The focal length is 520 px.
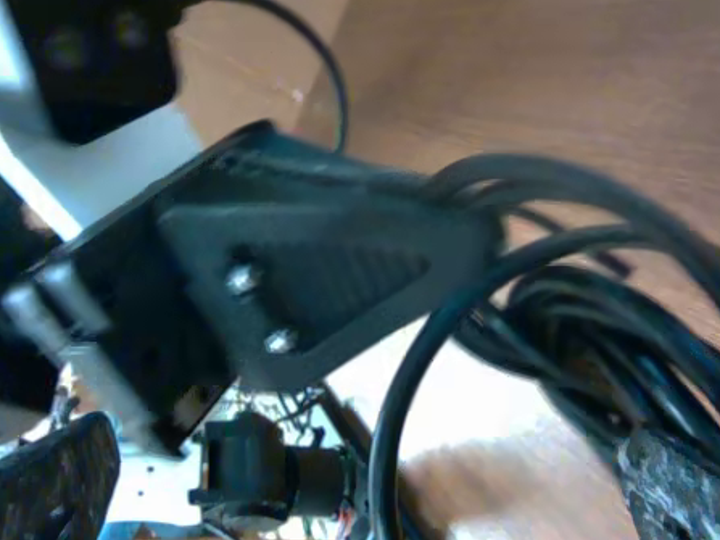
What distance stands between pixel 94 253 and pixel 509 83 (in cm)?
46.9

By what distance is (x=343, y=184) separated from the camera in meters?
0.128

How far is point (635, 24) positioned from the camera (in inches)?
15.68

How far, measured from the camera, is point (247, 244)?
0.426ft

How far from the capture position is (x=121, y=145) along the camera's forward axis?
0.492 feet

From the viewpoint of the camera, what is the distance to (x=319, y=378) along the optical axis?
150 millimetres

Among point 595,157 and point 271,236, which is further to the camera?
point 595,157

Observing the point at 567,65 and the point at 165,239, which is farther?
the point at 567,65

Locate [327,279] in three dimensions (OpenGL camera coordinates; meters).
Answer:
(-0.008, -0.002, -0.132)

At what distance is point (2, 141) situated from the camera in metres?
0.127

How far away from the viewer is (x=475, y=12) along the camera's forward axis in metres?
0.579

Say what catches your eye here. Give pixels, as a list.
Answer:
- cables (622, 321)

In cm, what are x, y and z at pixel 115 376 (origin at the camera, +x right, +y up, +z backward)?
(-5.9, -2.6, -12.9)

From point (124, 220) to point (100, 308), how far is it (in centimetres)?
2.2

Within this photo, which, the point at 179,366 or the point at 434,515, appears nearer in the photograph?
the point at 179,366

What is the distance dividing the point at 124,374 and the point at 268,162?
0.065 m

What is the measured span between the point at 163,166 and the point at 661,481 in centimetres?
14.8

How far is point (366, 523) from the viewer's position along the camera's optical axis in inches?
18.18
